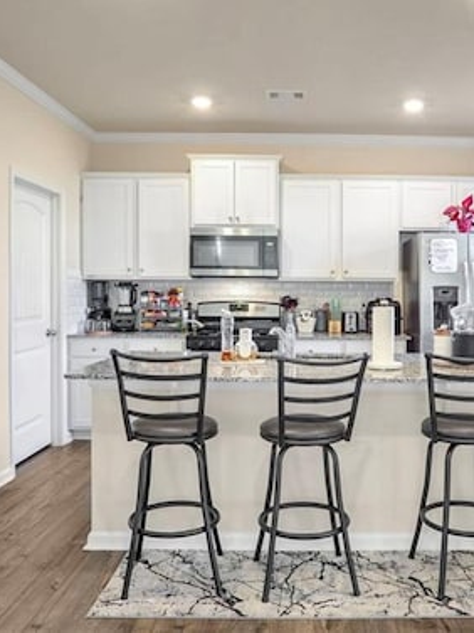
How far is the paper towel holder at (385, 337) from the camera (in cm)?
295.9
